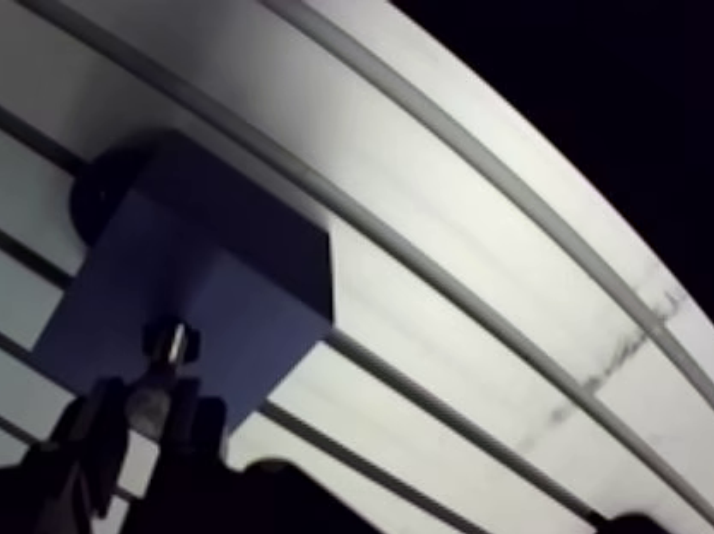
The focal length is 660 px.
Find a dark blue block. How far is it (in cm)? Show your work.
Location: (208, 255)
Edge pixels: (94, 246), (300, 357)
Size in the image = sqrt((300 - 94)**2 + (357 - 246)**2) = 234 px
Actual size ~ 7.3 cm
Distance = focal length * actual size / size in the image = 660 * 7.3 / 234 = 20.6 cm
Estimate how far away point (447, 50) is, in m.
0.219
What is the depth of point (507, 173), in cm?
24.7
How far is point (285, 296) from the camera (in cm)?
19.8
